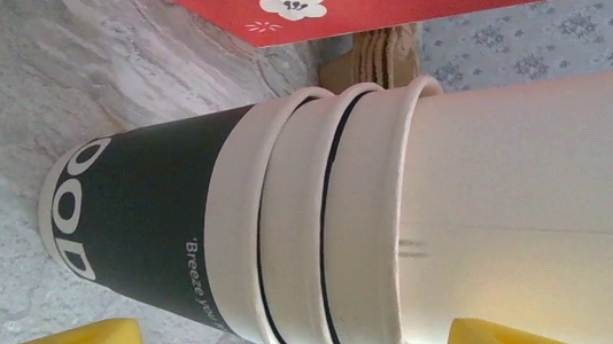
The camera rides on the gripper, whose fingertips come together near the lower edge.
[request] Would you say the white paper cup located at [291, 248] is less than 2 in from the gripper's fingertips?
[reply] yes
